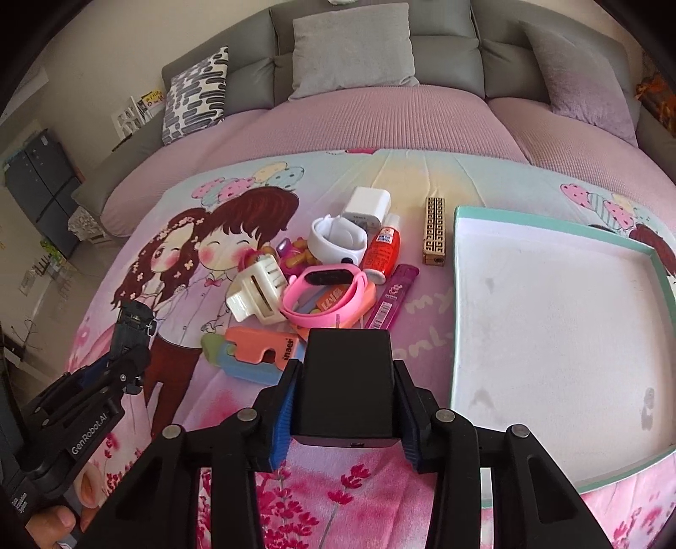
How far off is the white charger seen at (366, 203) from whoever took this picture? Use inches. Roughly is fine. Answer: 10 inches
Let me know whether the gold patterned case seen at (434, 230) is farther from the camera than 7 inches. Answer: Yes
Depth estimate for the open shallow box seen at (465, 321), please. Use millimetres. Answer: 184 millimetres
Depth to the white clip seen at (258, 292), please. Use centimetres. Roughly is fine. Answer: 21 centimetres
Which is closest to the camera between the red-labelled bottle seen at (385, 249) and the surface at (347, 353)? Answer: The surface at (347, 353)
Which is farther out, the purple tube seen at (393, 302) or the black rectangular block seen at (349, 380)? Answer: The purple tube
